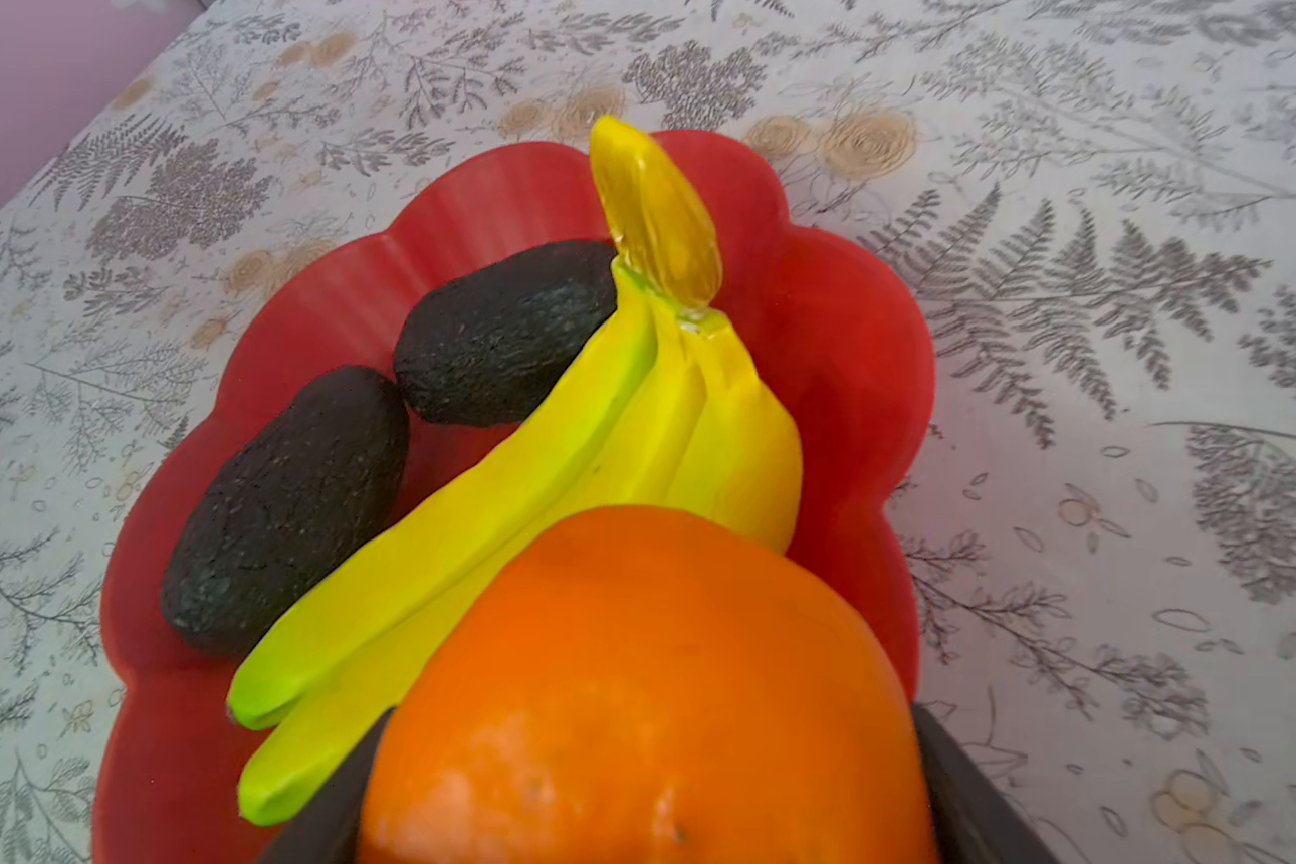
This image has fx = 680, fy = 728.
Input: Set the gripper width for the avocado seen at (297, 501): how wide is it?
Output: 46 millimeters.
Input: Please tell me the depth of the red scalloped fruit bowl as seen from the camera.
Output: 196 millimeters.
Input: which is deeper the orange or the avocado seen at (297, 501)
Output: The avocado.
